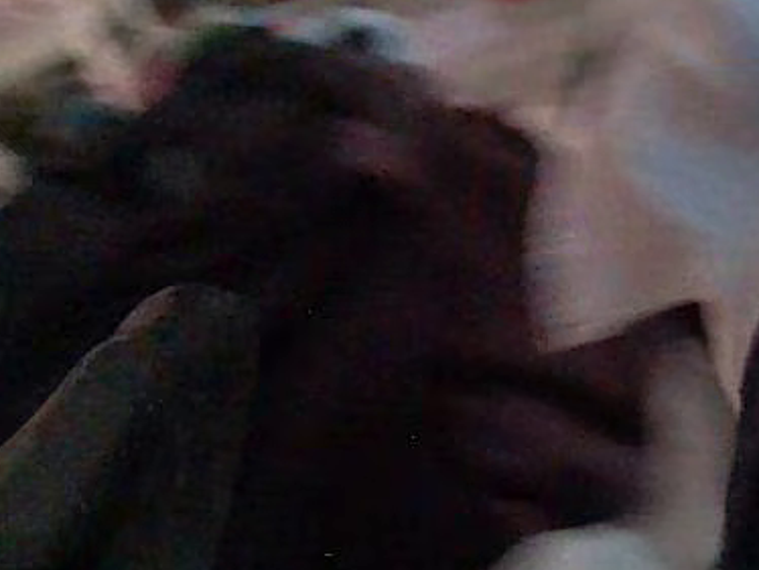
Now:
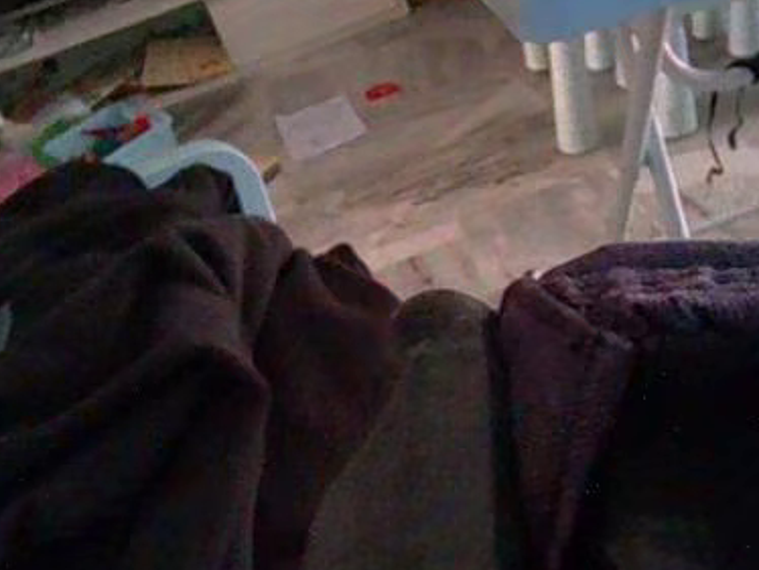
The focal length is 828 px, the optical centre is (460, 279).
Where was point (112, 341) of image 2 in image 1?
[283, 170]
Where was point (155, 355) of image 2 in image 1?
[324, 178]
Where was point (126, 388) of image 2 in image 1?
[298, 209]
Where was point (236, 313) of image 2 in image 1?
[397, 149]
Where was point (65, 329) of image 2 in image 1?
[239, 159]
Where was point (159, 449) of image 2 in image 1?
[327, 267]
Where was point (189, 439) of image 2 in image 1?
[355, 259]
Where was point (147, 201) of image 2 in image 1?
[308, 53]
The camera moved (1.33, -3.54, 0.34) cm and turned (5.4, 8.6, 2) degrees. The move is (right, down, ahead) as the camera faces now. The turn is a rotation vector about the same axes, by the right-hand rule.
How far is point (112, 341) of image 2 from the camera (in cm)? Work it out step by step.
Same point in image 1: (283, 170)
Lens distortion: small
With the camera's turn undone = (283, 170) rotated by (-5.4, -8.6, -2) degrees = (147, 254)
Disparity in y = 254 - 341 = -87 px
Pixels from centre = 254 - 279 = -25 px
Depth = (focal length · move down - pixels from centre · move ahead) / disparity = (828 · (-3.54) - (-25) · 0.34) / (-87) = (-2931.12 - (-8.5)) / (-87) = -2922.62 / (-87) = 33.6 cm
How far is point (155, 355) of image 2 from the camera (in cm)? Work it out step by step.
Same point in image 1: (324, 178)
Lens distortion: small
With the camera's turn undone = (324, 178) rotated by (-5.4, -8.6, -2) degrees = (191, 262)
Disparity in y = 262 - 355 = -93 px
Pixels from centre = 262 - 279 = -17 px
Depth = (focal length · move down - pixels from centre · move ahead) / disparity = (828 · (-3.54) - (-17) · 0.34) / (-93) = (-2931.12 - (-5.78)) / (-93) = -2925.34 / (-93) = 31.5 cm
